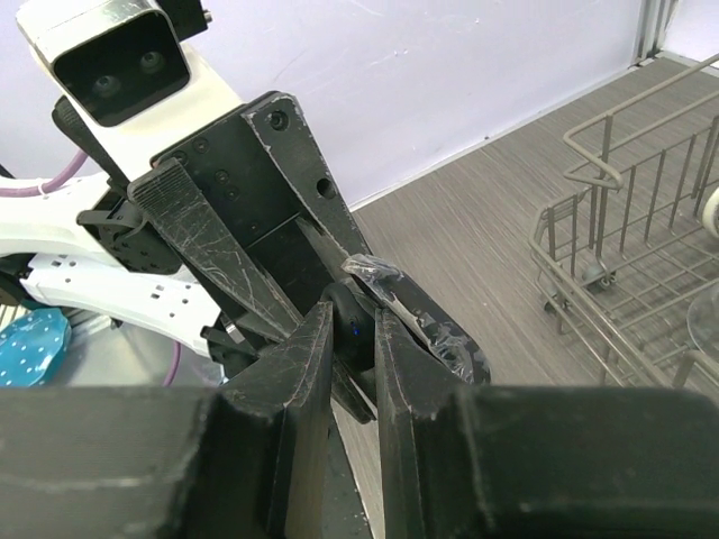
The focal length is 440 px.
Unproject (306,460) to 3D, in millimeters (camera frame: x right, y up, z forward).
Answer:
(-9, -30, 69)

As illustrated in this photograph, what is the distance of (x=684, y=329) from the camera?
16.96 inches

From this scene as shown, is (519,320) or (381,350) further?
(519,320)

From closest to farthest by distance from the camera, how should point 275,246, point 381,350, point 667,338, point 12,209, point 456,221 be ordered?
point 381,350, point 275,246, point 12,209, point 667,338, point 456,221

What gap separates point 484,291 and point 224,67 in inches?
17.51

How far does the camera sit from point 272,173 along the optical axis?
0.189 m

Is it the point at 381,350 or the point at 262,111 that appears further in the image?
the point at 262,111

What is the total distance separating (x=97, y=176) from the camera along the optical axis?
33.4 cm

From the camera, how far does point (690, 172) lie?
21.46 inches

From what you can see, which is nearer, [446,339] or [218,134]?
[446,339]

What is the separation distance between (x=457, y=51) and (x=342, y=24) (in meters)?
0.188

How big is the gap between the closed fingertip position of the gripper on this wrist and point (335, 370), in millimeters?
19

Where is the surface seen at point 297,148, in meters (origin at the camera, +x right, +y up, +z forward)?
(-0.025, 0.048, 0.175)

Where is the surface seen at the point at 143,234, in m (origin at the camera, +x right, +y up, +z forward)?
(-0.140, 0.022, 0.282)

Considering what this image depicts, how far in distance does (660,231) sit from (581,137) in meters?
0.204

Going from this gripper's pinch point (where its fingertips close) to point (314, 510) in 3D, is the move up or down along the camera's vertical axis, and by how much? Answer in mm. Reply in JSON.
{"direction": "down", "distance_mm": 27}

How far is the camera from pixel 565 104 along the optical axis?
0.704 meters

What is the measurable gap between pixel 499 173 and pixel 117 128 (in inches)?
22.56

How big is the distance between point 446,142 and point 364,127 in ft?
0.521

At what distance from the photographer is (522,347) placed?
474mm

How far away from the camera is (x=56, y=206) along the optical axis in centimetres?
32.7

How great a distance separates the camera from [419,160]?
2.542 feet

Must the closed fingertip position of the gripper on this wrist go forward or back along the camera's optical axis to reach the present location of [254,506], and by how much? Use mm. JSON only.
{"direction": "back", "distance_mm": 98}

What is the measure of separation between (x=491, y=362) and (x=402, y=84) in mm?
437

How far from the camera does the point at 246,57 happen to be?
1.897 ft

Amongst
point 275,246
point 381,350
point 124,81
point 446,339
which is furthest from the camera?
point 275,246

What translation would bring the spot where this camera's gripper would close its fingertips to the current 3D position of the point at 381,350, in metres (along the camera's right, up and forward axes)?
(0.008, -0.001, -0.046)
